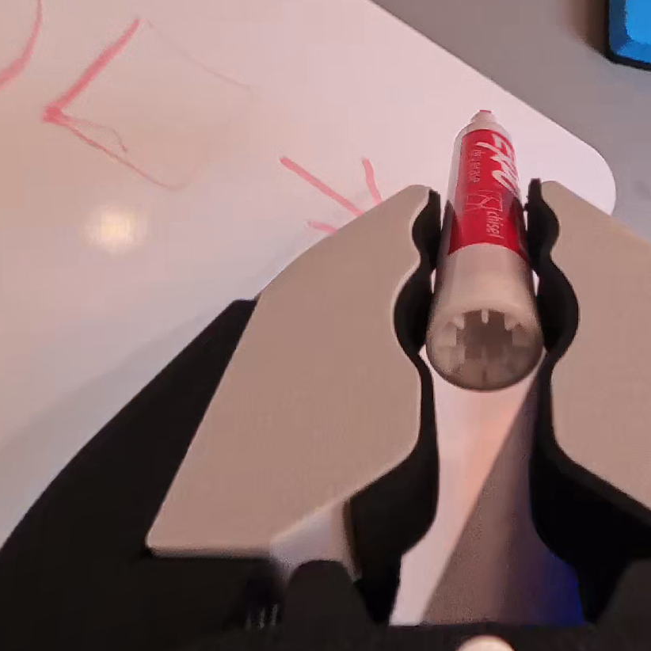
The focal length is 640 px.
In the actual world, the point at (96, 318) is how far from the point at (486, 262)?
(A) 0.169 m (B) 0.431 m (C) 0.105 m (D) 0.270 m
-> (A)
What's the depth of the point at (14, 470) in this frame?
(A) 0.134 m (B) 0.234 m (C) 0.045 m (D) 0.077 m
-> (B)
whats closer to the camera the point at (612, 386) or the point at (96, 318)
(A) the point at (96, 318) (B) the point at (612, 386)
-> (B)
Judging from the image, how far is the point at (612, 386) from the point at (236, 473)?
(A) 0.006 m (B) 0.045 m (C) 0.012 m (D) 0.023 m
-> (B)
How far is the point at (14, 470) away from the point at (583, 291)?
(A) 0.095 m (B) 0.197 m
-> (B)
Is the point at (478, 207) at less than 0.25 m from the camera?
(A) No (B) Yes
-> (B)
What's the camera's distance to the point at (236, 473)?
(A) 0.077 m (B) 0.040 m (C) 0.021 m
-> (A)
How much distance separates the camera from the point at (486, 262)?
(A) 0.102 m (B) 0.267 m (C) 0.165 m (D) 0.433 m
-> (A)
